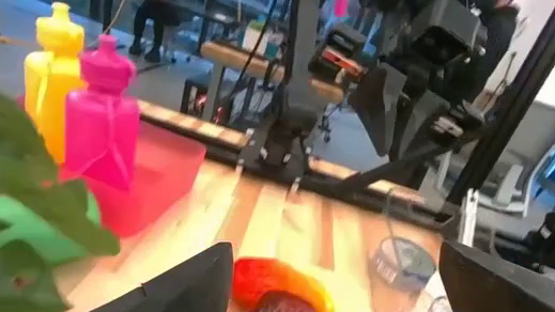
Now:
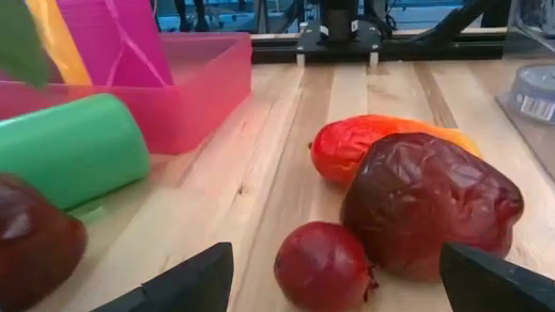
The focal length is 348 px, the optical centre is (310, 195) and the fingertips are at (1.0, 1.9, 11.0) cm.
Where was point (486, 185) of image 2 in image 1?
out of view
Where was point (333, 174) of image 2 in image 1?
[238, 295]
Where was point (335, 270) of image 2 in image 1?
out of view
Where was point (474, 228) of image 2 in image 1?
out of view
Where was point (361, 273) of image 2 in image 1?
out of view
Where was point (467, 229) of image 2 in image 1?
out of view
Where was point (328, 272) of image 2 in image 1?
out of view
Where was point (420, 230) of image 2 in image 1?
out of view
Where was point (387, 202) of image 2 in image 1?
out of view
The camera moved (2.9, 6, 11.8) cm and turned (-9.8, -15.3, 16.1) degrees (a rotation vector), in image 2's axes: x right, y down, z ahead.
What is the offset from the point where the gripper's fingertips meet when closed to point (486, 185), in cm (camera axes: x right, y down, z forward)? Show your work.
Same point in image 1: out of view, so can't triangulate
Depth by eye ≈ 16.7 cm
Right of the camera = (x - centre x) × depth / focal length = (486 - 310) × 16.7 / 348 = 8.4 cm
Down from the camera = (y - centre y) × depth / focal length = (185 - 195) × 16.7 / 348 = -0.5 cm
Offset = (right, down, depth) - fingertips = (8.4, -0.5, 16.7) - (1.0, 1.9, 11.0) = (7.4, -2.4, 5.7) cm
Between the fingers? no
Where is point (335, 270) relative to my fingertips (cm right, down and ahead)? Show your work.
Same point in image 1: out of view, so can't triangulate
Depth by eye ≈ 16.1 cm
Right of the camera = (x - centre x) × depth / focal length = (335 - 310) × 16.1 / 348 = 1.2 cm
Down from the camera = (y - centre y) × depth / focal length = (270 - 195) × 16.1 / 348 = 3.5 cm
Offset = (right, down, depth) - fingertips = (1.2, 3.5, 16.1) - (1.0, 1.9, 11.0) = (0.2, 1.6, 5.1) cm
Between the fingers? no
